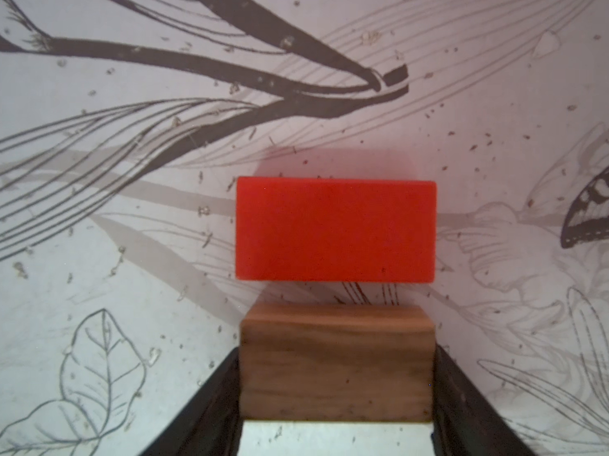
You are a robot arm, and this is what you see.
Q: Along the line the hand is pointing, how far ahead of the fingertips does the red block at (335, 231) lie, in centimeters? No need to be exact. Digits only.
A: 1
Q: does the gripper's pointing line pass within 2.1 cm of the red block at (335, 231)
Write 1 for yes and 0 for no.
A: 0
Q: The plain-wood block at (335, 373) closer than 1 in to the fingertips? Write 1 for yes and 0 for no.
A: 1
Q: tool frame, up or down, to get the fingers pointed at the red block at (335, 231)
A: up
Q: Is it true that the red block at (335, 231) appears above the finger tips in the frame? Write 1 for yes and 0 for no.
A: 1
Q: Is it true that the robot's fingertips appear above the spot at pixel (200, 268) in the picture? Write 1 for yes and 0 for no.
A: 0
